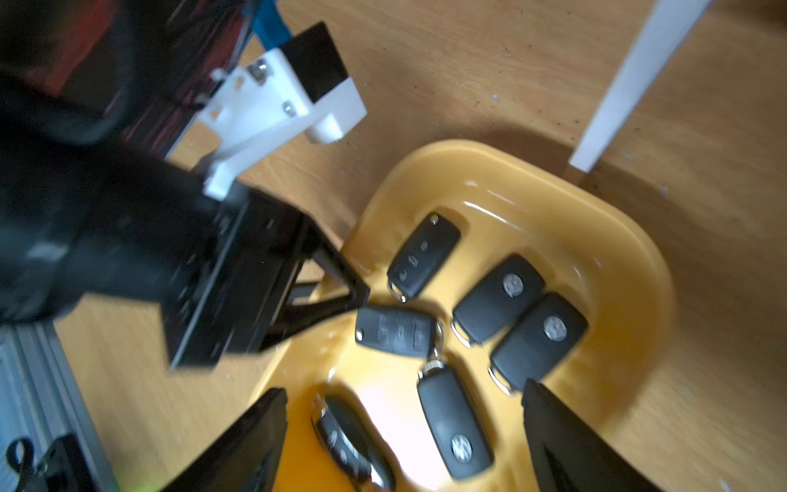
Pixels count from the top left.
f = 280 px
The sideways and vertical offset from the gripper's axis to the yellow tray at (515, 209) is 8.3cm to the right and 2.0cm up.
The side of the gripper that the black car key at (424, 251) is on is the right.
The gripper's remaining advance to be level with the black car key at (424, 251) is 12.5cm.
